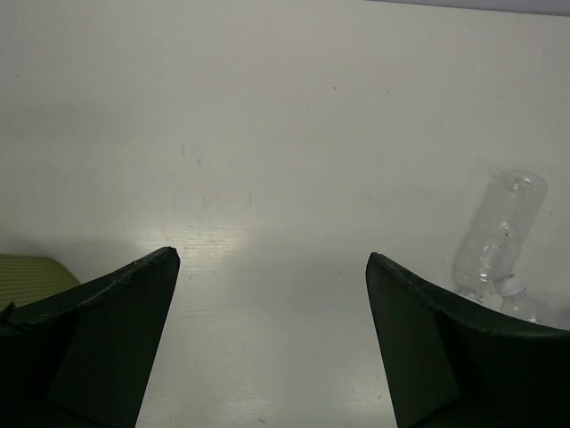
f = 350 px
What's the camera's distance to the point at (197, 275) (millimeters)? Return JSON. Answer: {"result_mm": 466}
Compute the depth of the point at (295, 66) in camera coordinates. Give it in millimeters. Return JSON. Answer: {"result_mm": 504}
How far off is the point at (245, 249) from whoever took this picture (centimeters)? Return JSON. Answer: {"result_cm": 47.6}
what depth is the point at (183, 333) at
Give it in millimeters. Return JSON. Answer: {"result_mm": 457}
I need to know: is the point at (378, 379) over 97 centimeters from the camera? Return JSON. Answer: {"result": false}
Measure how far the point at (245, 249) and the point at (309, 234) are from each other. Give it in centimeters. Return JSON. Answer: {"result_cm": 9.1}
